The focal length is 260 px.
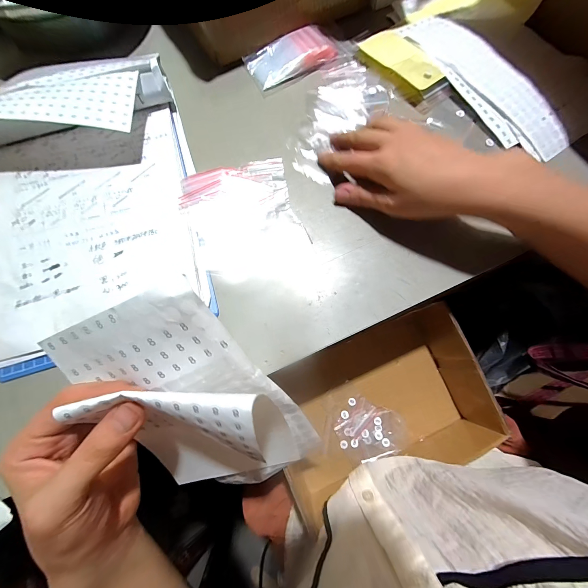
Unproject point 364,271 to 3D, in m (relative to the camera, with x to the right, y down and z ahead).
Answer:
(0.073, -0.024, 0.270)

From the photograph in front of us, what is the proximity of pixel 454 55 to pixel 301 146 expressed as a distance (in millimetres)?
242

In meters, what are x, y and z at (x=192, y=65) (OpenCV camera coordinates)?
(-0.143, -0.320, 0.361)

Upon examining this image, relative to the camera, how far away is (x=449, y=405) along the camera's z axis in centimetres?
36.4

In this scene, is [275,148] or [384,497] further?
[275,148]

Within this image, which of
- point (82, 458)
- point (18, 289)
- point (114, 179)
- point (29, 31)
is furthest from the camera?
point (29, 31)

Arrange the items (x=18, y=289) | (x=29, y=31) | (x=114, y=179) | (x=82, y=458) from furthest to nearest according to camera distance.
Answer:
1. (x=29, y=31)
2. (x=114, y=179)
3. (x=18, y=289)
4. (x=82, y=458)

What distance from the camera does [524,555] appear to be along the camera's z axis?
168mm

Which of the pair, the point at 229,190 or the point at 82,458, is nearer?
the point at 82,458

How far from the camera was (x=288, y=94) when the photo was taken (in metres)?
0.342

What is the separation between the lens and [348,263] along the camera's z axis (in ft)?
0.893

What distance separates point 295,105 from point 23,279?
0.367 meters

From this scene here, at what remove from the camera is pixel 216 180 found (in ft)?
0.935

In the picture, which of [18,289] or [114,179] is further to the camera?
[114,179]

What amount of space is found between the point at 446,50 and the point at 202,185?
14.49 inches

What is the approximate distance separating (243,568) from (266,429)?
0.914 m

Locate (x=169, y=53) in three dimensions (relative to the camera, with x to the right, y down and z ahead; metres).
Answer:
(-0.178, -0.342, 0.367)

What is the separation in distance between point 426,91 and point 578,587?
460 mm

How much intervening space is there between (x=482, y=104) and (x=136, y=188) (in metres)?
0.430

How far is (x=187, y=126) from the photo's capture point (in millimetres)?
327

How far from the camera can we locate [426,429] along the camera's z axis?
34.9cm

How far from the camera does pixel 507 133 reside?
1.023 feet

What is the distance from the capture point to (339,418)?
1.148 ft
